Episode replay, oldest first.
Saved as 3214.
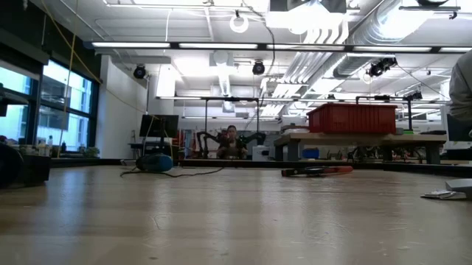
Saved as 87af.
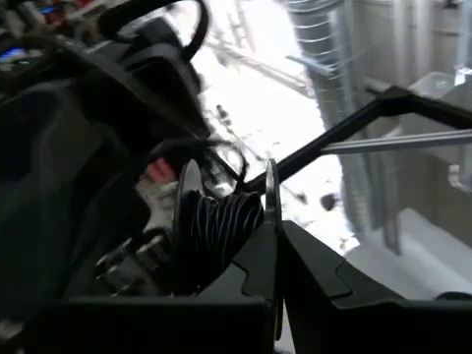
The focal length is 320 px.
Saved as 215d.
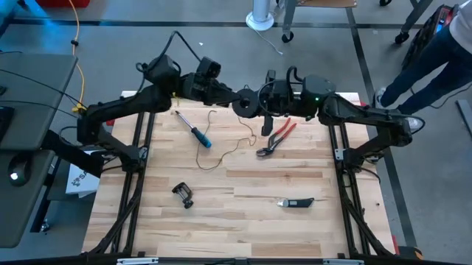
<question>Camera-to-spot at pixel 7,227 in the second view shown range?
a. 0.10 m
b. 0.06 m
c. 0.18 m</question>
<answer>a</answer>
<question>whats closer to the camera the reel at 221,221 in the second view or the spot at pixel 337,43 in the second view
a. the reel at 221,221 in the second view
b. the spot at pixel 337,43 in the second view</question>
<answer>a</answer>
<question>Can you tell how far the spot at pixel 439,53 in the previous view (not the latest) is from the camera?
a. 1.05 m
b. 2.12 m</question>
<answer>b</answer>
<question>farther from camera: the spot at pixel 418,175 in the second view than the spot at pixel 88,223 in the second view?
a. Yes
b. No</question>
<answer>a</answer>
